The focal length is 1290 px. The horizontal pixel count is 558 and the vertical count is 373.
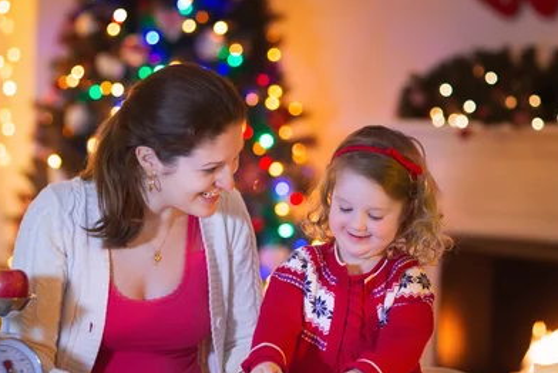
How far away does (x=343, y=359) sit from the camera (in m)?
2.50

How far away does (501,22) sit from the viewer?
5449 millimetres

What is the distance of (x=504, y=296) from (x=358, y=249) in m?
3.00

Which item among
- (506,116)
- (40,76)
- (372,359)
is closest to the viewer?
(372,359)

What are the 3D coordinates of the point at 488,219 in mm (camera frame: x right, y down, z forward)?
(854, 136, 5244)

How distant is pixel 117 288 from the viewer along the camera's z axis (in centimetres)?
271

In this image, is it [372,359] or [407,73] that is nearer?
[372,359]

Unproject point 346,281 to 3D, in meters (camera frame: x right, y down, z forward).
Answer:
(0.13, 0.19, 2.53)

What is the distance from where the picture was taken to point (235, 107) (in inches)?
105

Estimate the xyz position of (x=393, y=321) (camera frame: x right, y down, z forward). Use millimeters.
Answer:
(217, 255, 2450)

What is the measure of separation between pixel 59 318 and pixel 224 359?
0.42m

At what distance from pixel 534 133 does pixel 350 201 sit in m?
2.63

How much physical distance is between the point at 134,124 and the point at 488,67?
8.89 ft

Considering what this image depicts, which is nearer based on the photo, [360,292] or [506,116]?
[360,292]

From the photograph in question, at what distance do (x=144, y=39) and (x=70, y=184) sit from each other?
230 cm

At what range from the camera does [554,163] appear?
16.4 feet

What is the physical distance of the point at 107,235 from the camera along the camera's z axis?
2693 millimetres

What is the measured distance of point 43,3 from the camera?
5.89 metres

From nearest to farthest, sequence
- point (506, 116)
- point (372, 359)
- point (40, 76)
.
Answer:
point (372, 359)
point (506, 116)
point (40, 76)

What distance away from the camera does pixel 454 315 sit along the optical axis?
5472 mm

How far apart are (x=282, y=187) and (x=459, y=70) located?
0.86m

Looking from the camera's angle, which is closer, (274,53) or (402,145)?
(402,145)

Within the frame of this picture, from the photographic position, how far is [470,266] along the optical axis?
5.45 m
